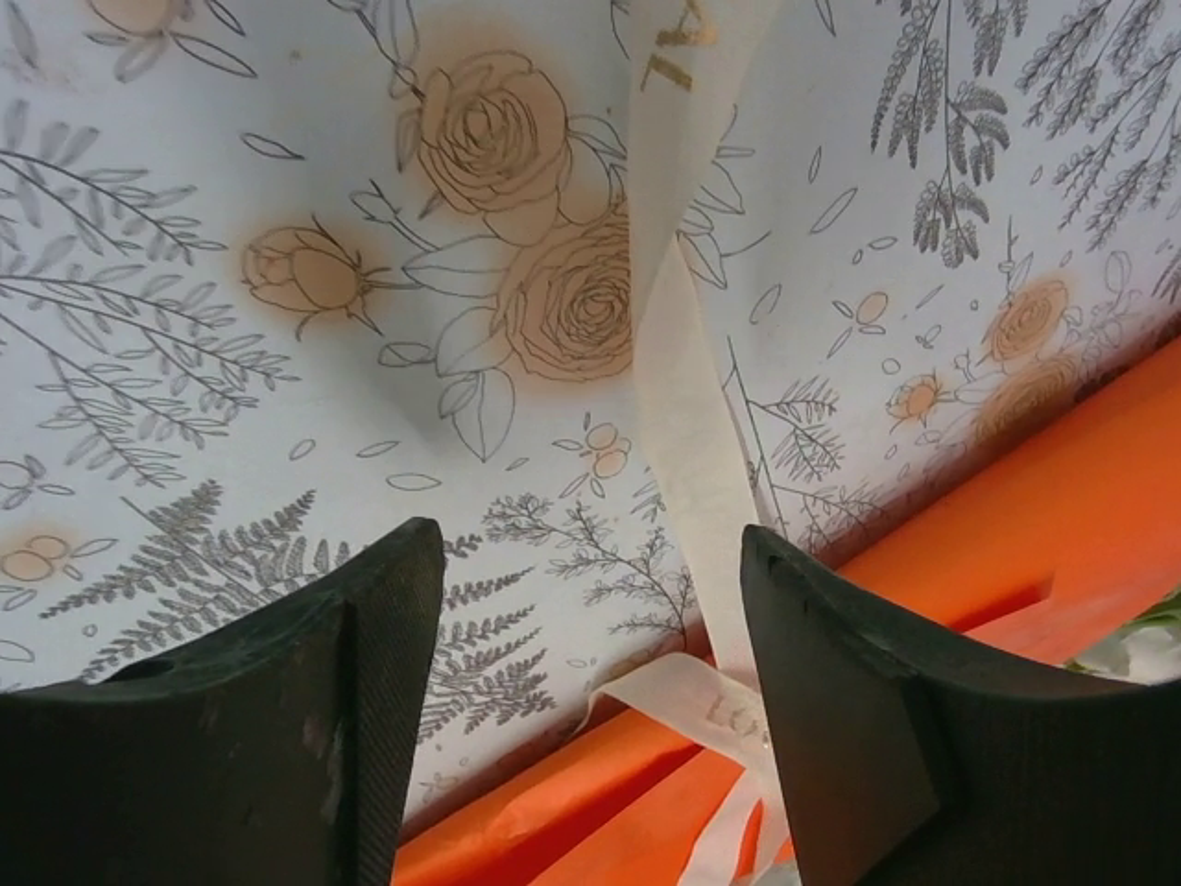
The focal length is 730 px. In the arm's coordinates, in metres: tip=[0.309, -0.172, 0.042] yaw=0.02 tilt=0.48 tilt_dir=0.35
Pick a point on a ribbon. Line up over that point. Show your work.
Ribbon: pixel (683, 370)
Spot straight below the gripper: (532, 444)
Offset right in the image ≈ 0.038 m
Offset up in the image ≈ 0.011 m
Image right, in the arm's axes = (cos(yaw), sin(yaw)) = (cos(0.02), sin(0.02)) = (1.000, 0.020)
Image up, in the arm's axes = (-sin(yaw), cos(yaw)) = (-0.020, 1.000)
Move = offset right × image right + offset up × image up = 0.038 × (1.000, 0.020) + 0.011 × (-0.020, 1.000) = (0.038, 0.012) m
Goal = tip + move = (0.309, -0.172) + (0.038, 0.012) = (0.347, -0.160) m
Distance to move = √(0.038² + 0.012²) = 0.040 m
Lined up before the move (within 0.02 m)? 0.040 ≥ 0.02, so no
